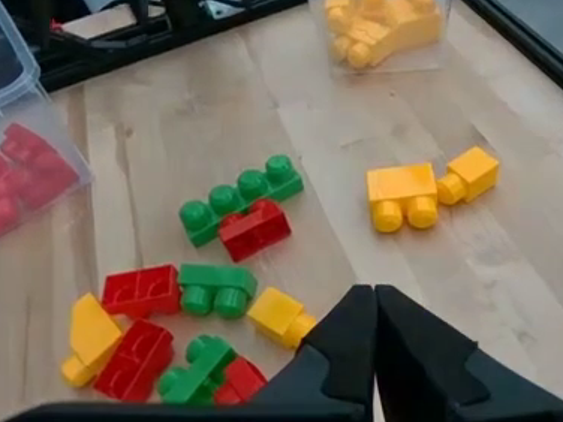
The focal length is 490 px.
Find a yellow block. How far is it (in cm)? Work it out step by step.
Location: (469, 178)
Opposite edges: (438, 196), (494, 158)
Size in the image = sqrt((494 - 438)**2 + (196 - 158)**2) = 68 px
Physical size ~ 6.3 cm
Distance from the camera = focal length * physical size / size in the image = 490 * 6.3 / 68 = 45.4 cm
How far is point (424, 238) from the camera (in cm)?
45.0
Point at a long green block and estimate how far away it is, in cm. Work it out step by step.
Location: (276, 183)
Opposite edges: (184, 229), (295, 169)
Size in the image = sqrt((295 - 184)**2 + (229 - 169)**2) = 126 px
Physical size ~ 12.3 cm
Distance from the camera = focal length * physical size / size in the image = 490 * 12.3 / 126 = 47.8 cm
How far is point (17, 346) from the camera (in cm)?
44.7
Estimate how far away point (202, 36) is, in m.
0.711
